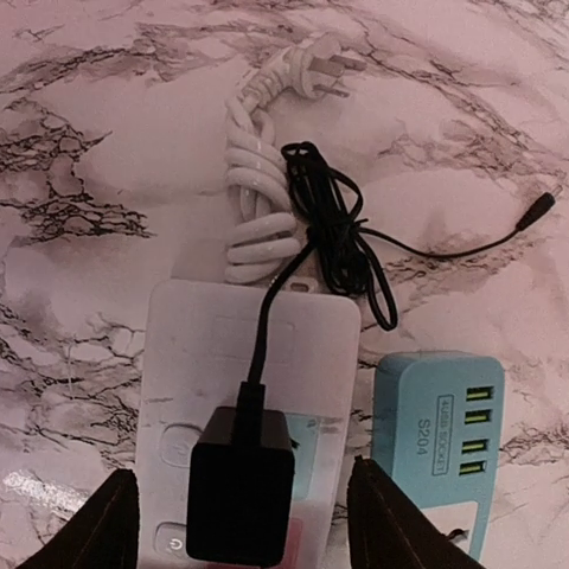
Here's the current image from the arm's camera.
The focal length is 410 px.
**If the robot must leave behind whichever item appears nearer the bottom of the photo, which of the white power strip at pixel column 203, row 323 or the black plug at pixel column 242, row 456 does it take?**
the white power strip

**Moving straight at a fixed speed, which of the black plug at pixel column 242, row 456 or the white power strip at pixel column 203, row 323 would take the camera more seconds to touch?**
the white power strip

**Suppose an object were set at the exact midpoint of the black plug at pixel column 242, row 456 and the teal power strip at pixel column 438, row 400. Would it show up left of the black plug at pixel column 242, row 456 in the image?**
no

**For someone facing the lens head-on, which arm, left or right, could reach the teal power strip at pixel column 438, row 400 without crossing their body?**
left

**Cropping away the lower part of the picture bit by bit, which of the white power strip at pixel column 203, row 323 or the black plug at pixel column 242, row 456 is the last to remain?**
the white power strip

